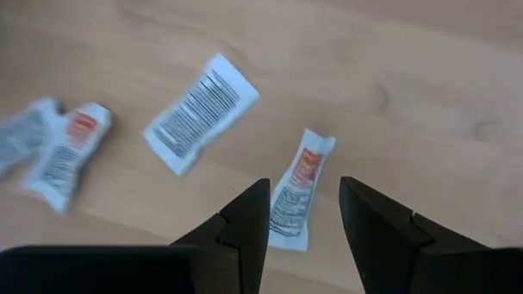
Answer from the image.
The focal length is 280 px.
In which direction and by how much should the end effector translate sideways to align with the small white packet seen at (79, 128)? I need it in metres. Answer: For the small white packet seen at (79, 128): 0.119 metres left.
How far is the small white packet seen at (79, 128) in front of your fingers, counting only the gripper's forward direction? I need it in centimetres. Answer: Roughly 5.0 centimetres.
